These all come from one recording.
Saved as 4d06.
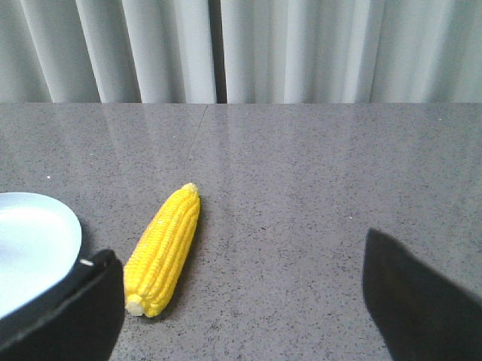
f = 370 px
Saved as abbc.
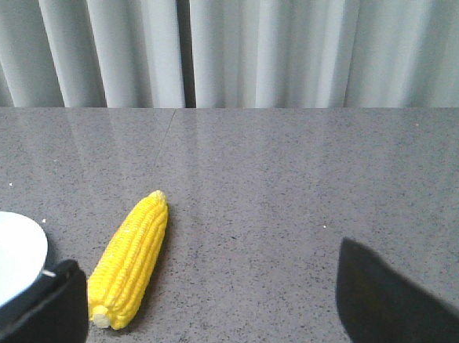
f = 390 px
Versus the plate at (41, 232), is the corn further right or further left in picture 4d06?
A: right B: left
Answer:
A
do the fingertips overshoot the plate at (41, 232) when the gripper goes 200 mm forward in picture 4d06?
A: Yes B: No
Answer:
B
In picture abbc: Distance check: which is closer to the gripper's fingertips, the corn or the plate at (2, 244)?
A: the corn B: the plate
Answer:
A
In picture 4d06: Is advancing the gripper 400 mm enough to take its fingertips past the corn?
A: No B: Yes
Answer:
B
